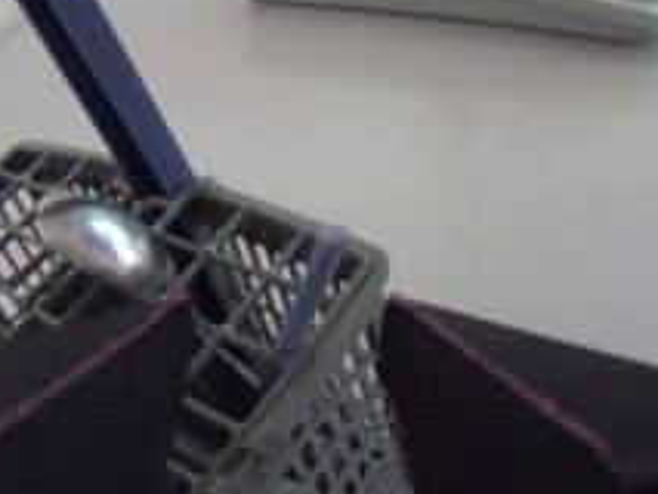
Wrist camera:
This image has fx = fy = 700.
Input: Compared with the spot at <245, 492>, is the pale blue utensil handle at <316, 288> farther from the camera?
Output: yes
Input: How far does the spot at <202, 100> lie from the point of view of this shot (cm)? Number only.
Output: 44.8
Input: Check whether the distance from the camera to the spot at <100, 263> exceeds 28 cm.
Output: no
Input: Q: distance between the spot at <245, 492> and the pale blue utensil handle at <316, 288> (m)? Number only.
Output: 0.046
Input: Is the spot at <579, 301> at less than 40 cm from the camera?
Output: yes
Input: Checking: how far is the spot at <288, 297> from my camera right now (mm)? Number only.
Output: 153
